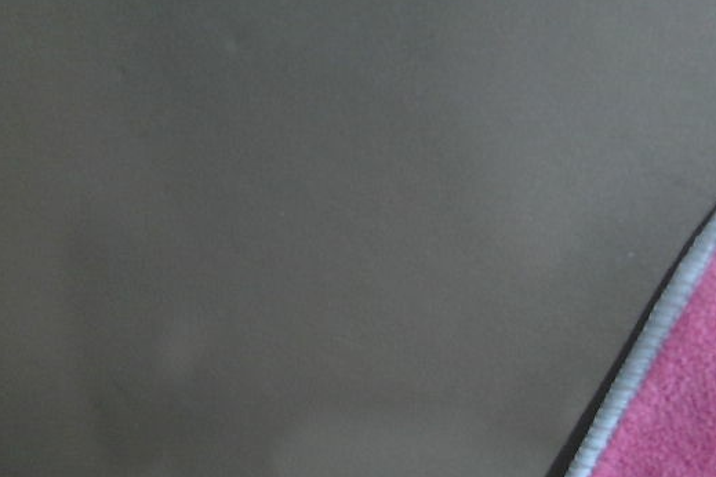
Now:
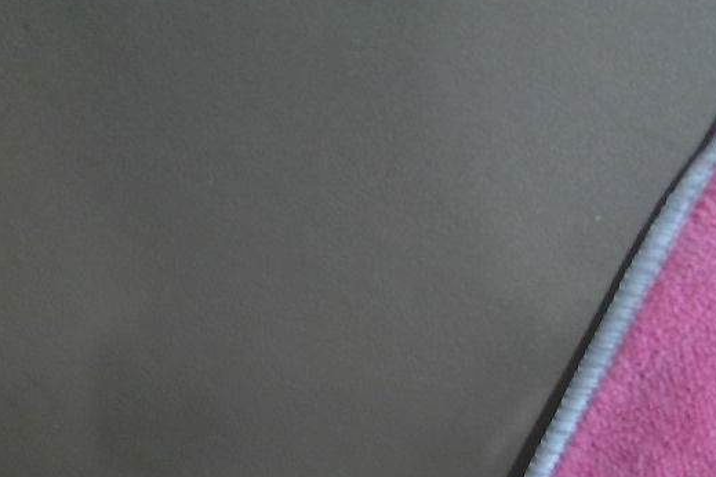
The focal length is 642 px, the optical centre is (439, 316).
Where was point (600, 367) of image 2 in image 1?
[630, 390]
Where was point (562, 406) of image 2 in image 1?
[594, 424]
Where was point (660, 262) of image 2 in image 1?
[686, 297]
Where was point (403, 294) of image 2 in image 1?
[452, 318]
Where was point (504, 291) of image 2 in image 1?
[543, 319]
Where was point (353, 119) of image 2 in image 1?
[413, 161]
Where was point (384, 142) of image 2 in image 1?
[439, 182]
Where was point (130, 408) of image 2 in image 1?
[202, 414]
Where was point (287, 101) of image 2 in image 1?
[354, 144]
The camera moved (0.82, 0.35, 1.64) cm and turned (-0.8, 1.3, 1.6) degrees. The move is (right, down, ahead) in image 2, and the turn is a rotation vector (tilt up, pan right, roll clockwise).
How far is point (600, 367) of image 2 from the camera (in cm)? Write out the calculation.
Match in image 1: (630, 390)
Lens distortion: small
With the camera's turn undone = (630, 390) rotated by (0.8, -1.3, -1.6) degrees = (616, 375)
Parallax in x = 616 - 600 = 16 px
Pixels from centre = 616 - 439 = 177 px
Depth = (focal length * move right - pixels from centre * move ahead) / parallax = (642 * 0.82 - 177 * 1.64) / 16 = (526.44 - 290.28) / 16 = 236.16 / 16 = 14.8 cm
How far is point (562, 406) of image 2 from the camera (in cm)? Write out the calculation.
Match in image 1: (594, 424)
Lens distortion: small
With the camera's turn undone = (594, 424) rotated by (0.8, -1.3, -1.6) degrees = (581, 410)
Parallax in x = 581 - 562 = 19 px
Pixels from centre = 581 - 439 = 142 px
Depth = (focal length * move right - pixels from centre * move ahead) / parallax = (642 * 0.82 - 142 * 1.64) / 19 = (526.44 - 232.88) / 19 = 293.56 / 19 = 15.5 cm
